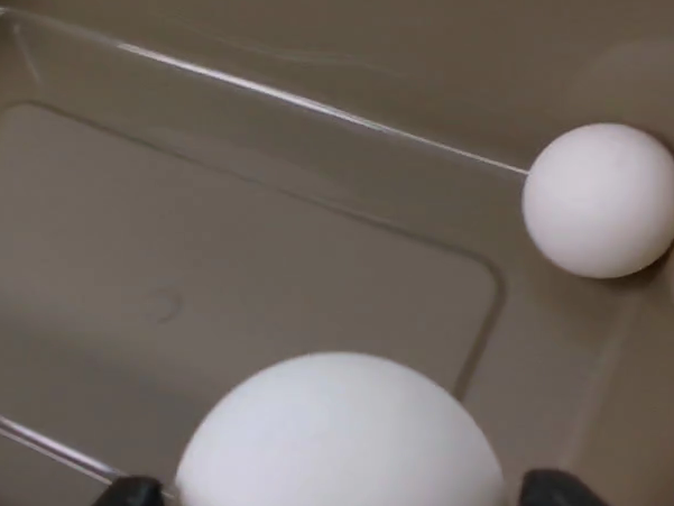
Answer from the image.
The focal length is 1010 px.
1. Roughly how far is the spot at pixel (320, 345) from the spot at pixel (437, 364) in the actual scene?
3.1 cm.
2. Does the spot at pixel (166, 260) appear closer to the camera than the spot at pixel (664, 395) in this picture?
No.
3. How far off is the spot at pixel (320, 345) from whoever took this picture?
26.9 cm.
